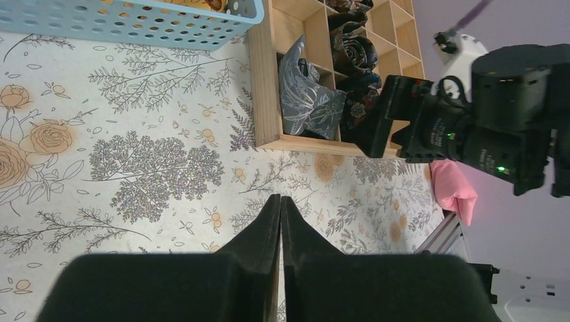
[request] With point <15, 303> as zero, what's the depth of point <514, 23> (centimetres)? Round it.
[reply] Just about 36 cm.
[request] With point <258, 145> as zero, what's the depth of point <354, 202> (centimetres)? Round it.
[reply] Just about 12 cm.
[request] With point <75, 250> as zero, what's the depth of point <450, 167> (centimetres)? Round it.
[reply] Just about 44 cm.
[request] How far is point <15, 113> from where the picture was taken (centimetres)? Round it.
[reply] About 23 cm.
[request] how far between point <258, 145> and point <450, 167>
Answer in centimetres. Round it.
[reply] Roughly 52 cm in a straight line.
[request] Between point <15, 303> and point <15, 113>, what's the distance (centimetres)? Round it.
[reply] ~14 cm
